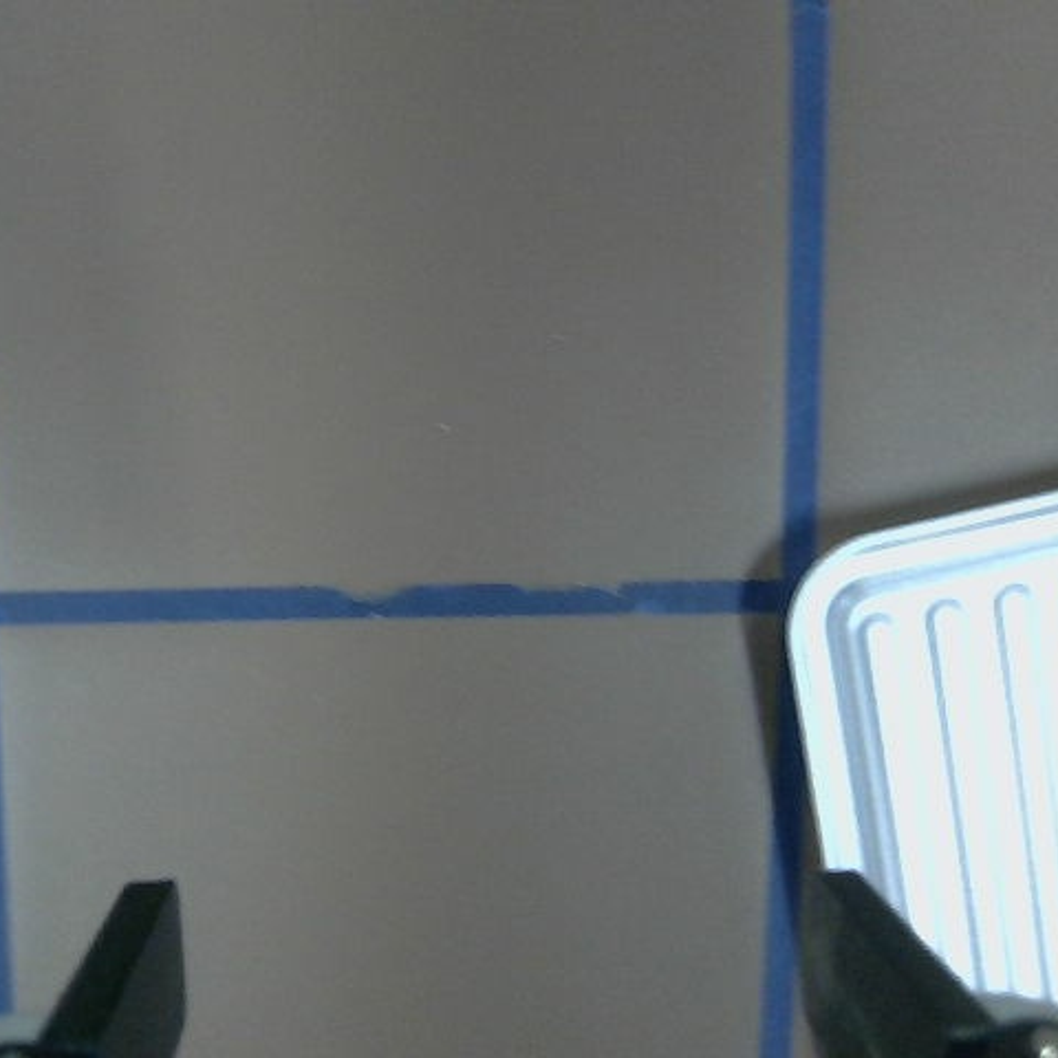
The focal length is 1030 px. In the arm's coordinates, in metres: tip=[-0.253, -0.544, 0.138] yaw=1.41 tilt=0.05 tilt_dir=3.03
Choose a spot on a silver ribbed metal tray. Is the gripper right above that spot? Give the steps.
Silver ribbed metal tray: pixel (946, 638)
Spot straight below the gripper: (453, 691)
Error right in the picture ≈ 0.145 m
Error up in the picture ≈ 0.014 m
Picture right, in the arm's axes = (cos(yaw), sin(yaw)) = (cos(1.41), sin(1.41)) = (0.160, 0.987)
Picture up, in the arm's axes = (-sin(yaw), cos(yaw)) = (-0.987, 0.160)
Move = error right * picture right + error up * picture up = 0.145 * (0.160, 0.987) + 0.014 * (-0.987, 0.160) = (0.009, 0.145) m
Target = tip + move = (-0.253, -0.544) + (0.009, 0.145) = (-0.244, -0.399) m
Length of the move = sqrt(0.009^2 + 0.145^2) = 0.145 m
Lined up (within 0.02 m)? 0.145 >= 0.02, so no
